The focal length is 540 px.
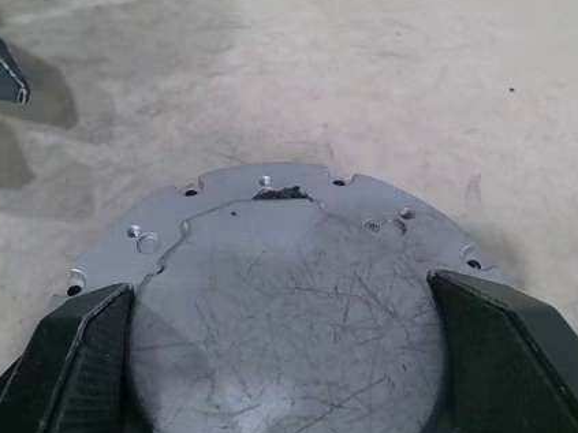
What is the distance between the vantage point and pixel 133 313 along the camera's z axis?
98mm

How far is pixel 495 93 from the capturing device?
19.8cm

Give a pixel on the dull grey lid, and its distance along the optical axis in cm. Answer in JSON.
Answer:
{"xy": [283, 350], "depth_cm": 9.2}

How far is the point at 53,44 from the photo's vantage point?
0.215 meters

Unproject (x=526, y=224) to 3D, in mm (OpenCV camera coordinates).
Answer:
(67, 3, 161)

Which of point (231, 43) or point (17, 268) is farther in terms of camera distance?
point (231, 43)

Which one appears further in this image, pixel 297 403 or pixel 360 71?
pixel 360 71

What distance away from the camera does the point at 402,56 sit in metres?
0.212

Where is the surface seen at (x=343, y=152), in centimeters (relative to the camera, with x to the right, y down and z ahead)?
(1.7, -2.0, 17.8)

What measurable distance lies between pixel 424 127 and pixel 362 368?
0.375 ft

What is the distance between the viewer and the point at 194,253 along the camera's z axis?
0.106 metres

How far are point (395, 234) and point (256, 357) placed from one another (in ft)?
0.140

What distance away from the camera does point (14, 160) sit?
17.2cm

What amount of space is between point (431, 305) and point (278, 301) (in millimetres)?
28

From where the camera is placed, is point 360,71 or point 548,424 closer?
point 548,424

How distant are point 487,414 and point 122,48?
189mm

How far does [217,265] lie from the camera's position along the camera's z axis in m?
0.104

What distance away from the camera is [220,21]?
227 millimetres
